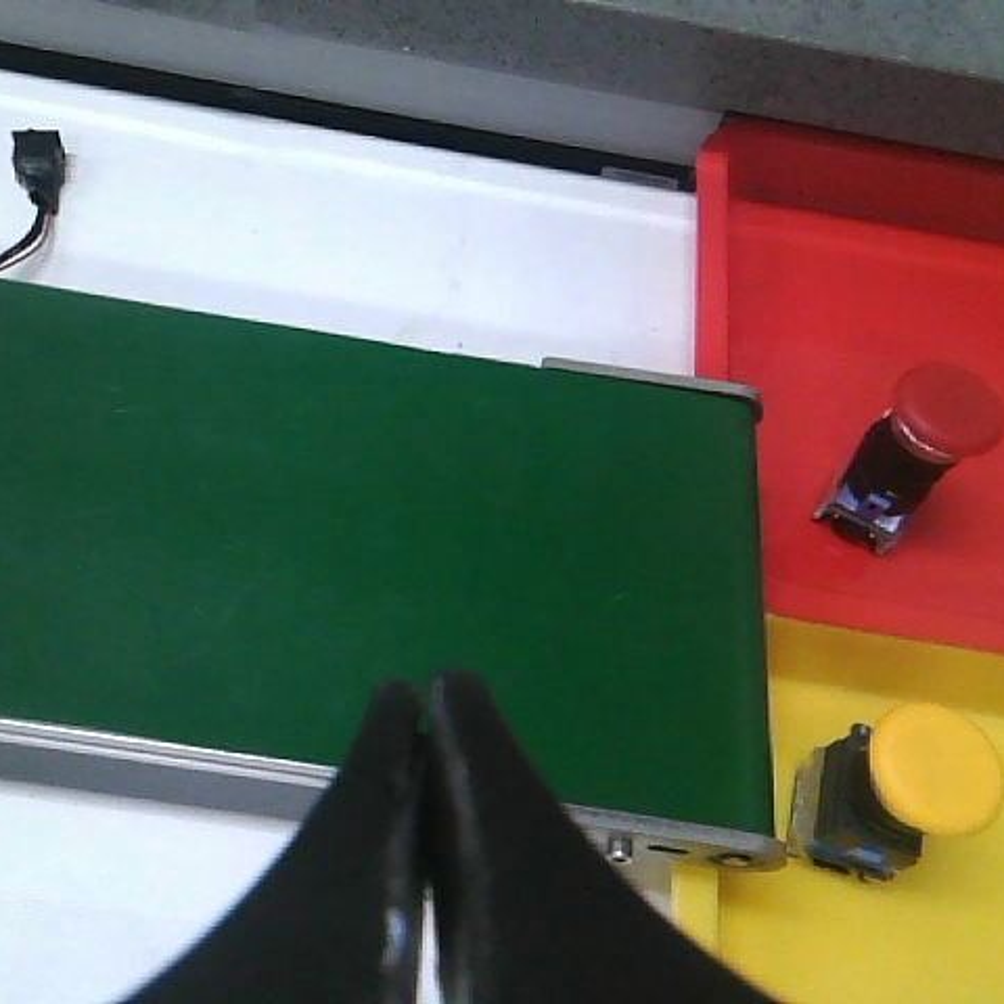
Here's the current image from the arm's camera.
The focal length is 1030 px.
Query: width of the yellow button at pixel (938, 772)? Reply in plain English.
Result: For the yellow button at pixel (938, 772), the width is 0.037 m.
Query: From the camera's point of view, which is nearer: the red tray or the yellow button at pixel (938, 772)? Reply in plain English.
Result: In the depth comparison of the red tray and the yellow button at pixel (938, 772), the closer one is the yellow button.
